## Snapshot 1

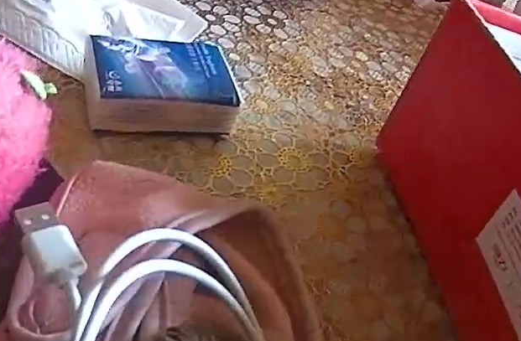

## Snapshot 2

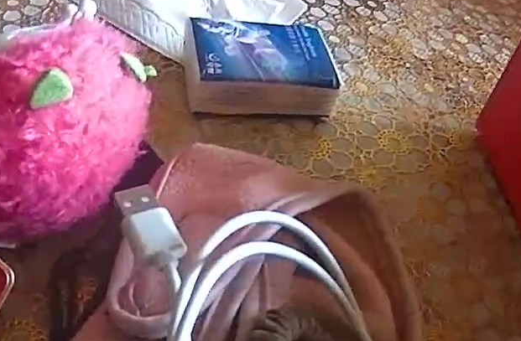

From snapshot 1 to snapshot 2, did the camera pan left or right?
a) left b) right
a
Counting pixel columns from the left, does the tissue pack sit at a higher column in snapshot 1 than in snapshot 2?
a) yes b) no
b
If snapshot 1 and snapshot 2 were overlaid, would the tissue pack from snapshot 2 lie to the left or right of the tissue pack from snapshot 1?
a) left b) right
b
